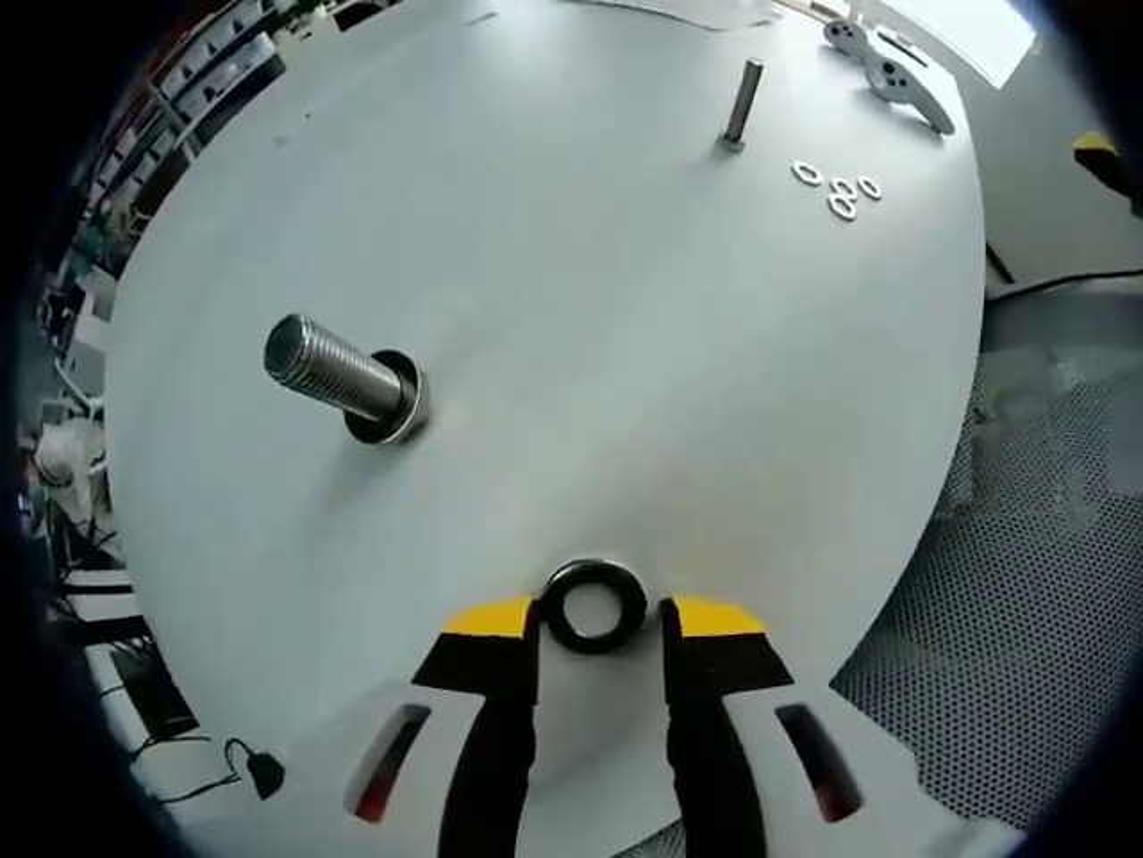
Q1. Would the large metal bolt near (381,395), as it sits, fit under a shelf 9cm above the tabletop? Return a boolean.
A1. true

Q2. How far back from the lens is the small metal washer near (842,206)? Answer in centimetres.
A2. About 15.2cm from the camera.

